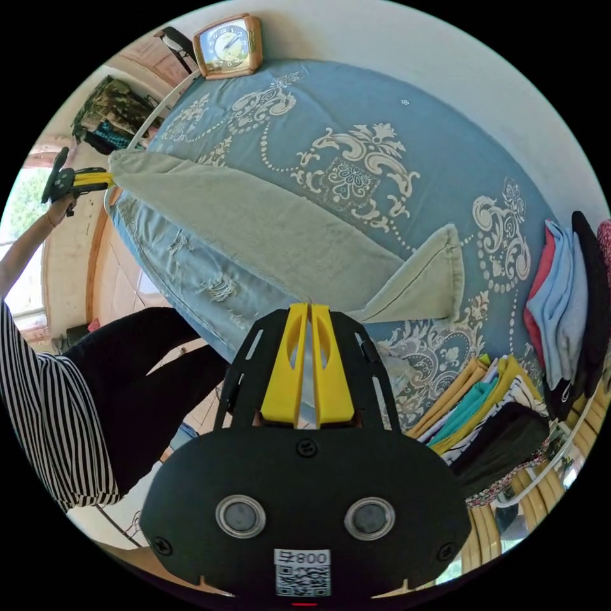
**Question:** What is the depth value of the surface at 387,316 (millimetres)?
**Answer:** ~247 millimetres.

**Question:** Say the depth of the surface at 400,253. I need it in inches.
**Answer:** ~9.8 inches.

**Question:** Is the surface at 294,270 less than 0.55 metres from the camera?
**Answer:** Yes.

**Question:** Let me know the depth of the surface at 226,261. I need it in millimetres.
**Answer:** ~296 millimetres.

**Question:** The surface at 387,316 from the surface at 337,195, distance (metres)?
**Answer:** ~0.209 metres.

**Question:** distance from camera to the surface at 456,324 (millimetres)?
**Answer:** ~242 millimetres.

